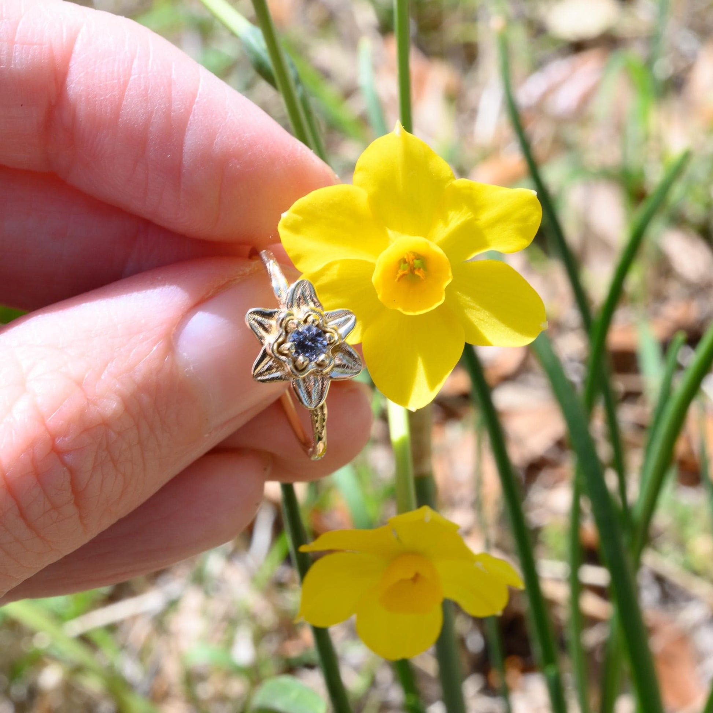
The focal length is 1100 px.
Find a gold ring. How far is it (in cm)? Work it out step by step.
Location: (302, 350)
Endpoints: (268, 250), (324, 454)
Apparent size = √((324 − 268)² + (454 − 250)²) = 212 px
Physical size ≈ 2.1 cm
Distance = focal length × physical size / apparent size = 1100 × 2.1 / 212 = 10.9 cm
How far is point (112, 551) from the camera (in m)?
0.133
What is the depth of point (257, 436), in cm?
13.9
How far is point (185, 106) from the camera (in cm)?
12.3
